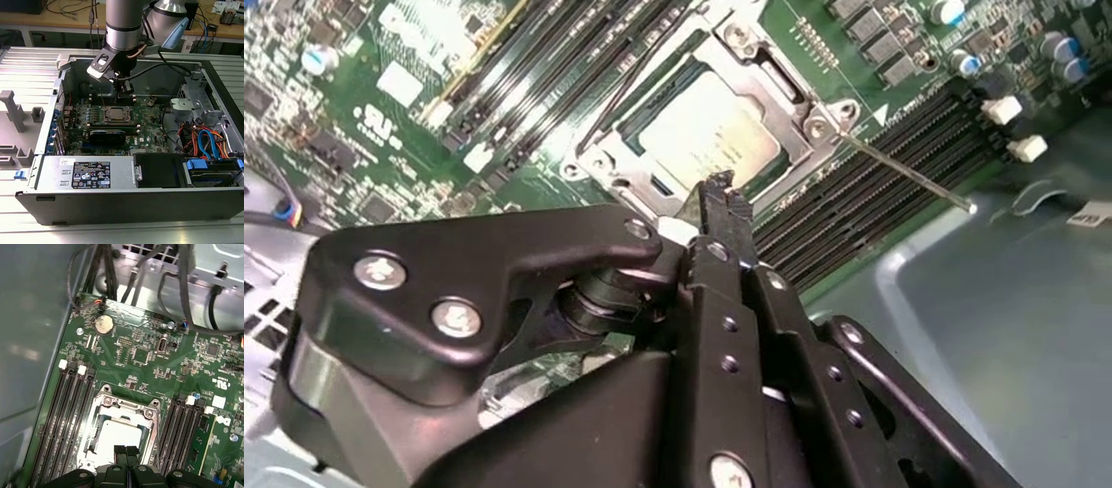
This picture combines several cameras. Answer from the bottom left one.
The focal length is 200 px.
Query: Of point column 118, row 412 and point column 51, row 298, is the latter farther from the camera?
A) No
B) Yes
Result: A
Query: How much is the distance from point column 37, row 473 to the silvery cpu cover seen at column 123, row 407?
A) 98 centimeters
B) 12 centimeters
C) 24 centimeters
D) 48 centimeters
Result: B
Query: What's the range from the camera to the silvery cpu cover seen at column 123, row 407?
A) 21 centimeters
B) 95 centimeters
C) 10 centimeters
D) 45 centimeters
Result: A
